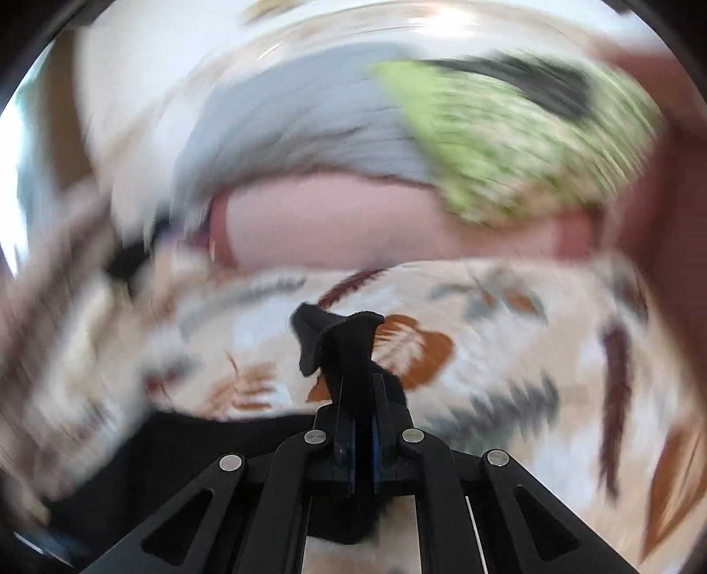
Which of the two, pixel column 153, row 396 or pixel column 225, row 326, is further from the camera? pixel column 225, row 326
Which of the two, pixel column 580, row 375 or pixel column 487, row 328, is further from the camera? pixel column 487, row 328
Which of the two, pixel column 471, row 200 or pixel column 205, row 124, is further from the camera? pixel column 205, row 124
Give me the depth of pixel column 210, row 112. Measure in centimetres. 45.1 centimetres
